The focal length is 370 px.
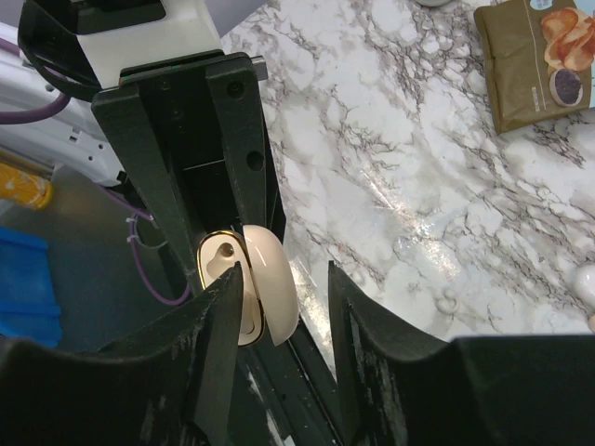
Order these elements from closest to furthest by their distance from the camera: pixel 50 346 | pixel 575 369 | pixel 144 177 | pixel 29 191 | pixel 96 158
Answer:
pixel 575 369, pixel 144 177, pixel 96 158, pixel 50 346, pixel 29 191

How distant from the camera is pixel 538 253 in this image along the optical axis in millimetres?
405

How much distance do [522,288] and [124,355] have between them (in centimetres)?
44.1

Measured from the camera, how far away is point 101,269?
0.616 metres

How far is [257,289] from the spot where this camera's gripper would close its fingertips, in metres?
0.015

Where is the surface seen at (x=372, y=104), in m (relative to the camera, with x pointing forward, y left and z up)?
(0.530, -0.105, 0.175)

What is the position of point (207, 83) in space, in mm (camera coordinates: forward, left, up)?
(158, 40, 62)

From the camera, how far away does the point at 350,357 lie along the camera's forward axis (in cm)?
7.8

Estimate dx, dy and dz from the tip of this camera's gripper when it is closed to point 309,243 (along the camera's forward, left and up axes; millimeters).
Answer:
(355, -19, -6)

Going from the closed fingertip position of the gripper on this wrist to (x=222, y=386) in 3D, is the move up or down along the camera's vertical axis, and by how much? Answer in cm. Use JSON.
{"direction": "down", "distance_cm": 2.7}

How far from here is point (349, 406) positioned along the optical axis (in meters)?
0.084

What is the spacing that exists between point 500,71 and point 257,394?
50.8 centimetres

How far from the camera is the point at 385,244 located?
46.8 cm

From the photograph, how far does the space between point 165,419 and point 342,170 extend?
1.556ft

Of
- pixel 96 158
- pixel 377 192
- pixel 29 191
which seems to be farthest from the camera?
pixel 29 191

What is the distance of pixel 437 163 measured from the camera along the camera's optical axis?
473mm

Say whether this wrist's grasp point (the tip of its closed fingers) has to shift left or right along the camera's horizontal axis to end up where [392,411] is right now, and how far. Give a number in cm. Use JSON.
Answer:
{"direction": "right", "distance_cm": 2.0}

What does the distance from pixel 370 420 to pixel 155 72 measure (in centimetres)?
16.3

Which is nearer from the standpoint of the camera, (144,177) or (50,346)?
(144,177)

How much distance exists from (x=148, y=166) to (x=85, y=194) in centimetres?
61.6

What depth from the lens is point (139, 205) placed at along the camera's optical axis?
0.499 meters

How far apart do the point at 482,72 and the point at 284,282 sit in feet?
1.558

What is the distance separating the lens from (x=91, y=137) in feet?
1.355

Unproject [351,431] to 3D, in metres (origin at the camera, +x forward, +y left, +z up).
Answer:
(0.081, -0.012, -0.046)

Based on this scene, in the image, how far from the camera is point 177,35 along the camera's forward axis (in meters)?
0.164

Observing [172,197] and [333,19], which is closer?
[172,197]

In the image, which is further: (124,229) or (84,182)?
(84,182)
